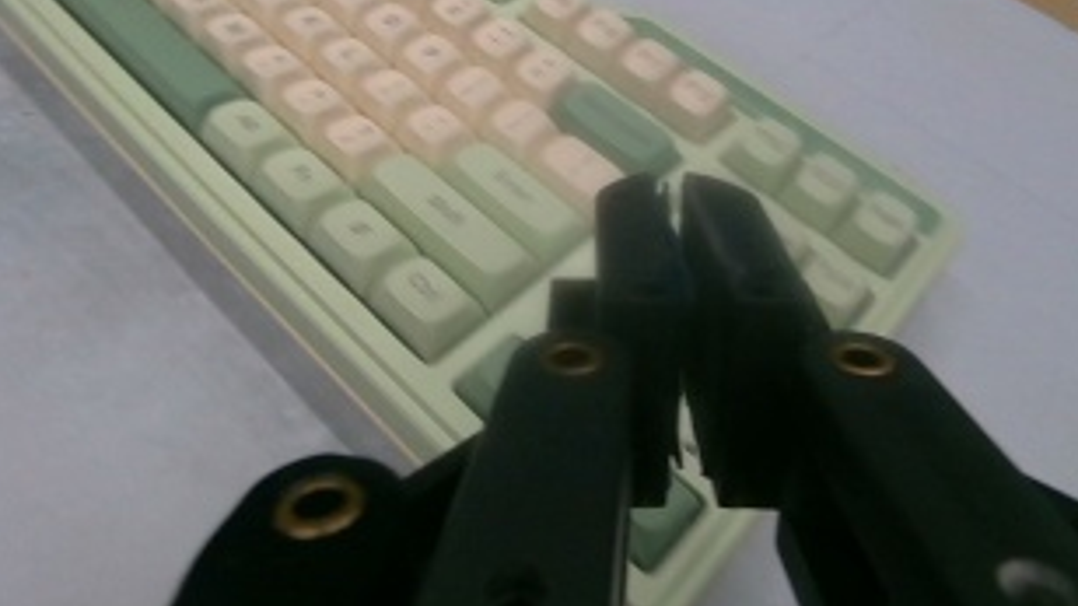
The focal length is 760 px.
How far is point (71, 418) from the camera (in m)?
0.168
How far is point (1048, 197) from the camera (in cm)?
29.2
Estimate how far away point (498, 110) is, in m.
0.216
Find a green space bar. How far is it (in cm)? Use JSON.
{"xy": [127, 22], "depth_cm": 21.5}
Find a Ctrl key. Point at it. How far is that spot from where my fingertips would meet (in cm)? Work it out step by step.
Where the fingertips would meet: at (667, 261), depth ≈ 11.2 cm
Ctrl key: at (421, 303), depth ≈ 17.3 cm
Ahead = object depth - fingertip depth = 17.3 - 11.2 = 6.1 cm
Right of the fingertips ≈ -5.1 cm
Down from the fingertips ≈ 1.3 cm
Straight-line distance = √(ahead² + right² + down²) = √(6.1² + (-5.1)² + 1.3²) = 8.1 cm
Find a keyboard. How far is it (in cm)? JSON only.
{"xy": [379, 103], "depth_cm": 21.1}
